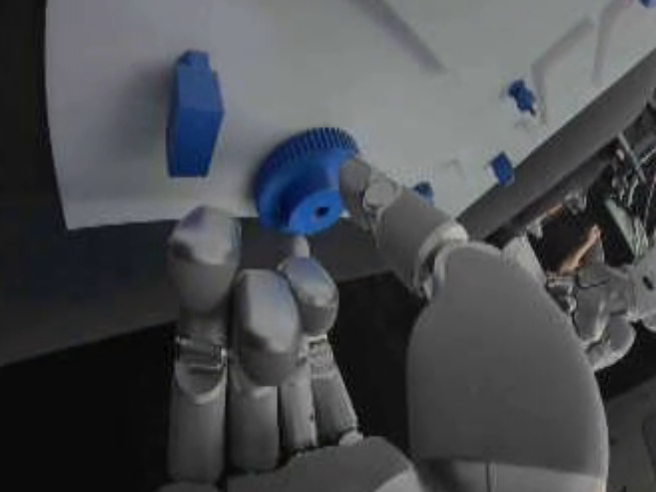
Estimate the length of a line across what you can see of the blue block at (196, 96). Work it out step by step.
Physical size ≈ 3.1 cm
Endpoints: (189, 177), (201, 52)
Apparent size = √((201 - 189)² + (177 - 52)²) = 126 px
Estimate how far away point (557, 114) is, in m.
0.20
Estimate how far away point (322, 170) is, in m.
0.12
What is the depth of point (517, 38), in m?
0.11
